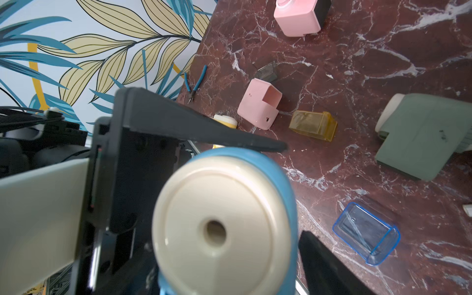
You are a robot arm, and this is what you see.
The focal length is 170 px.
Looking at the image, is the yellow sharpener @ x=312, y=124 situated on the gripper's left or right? right
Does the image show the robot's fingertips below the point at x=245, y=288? no
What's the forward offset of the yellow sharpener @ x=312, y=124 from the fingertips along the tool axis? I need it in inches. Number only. 7.2
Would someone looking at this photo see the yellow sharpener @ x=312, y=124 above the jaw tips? yes
